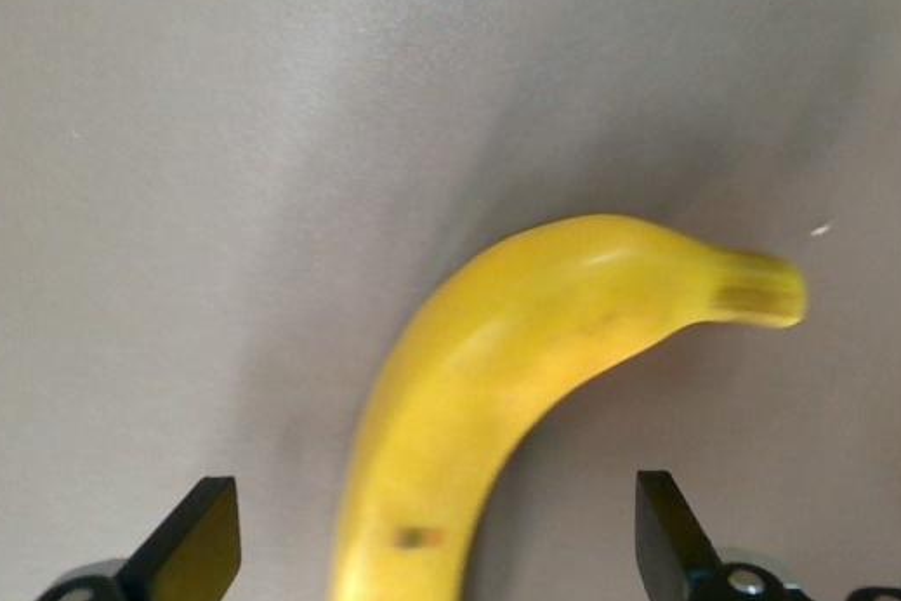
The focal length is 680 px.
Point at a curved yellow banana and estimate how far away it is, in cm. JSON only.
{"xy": [572, 296], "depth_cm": 14.9}
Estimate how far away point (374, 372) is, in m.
0.18
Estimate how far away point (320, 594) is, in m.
0.20
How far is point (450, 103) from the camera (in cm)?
17.3
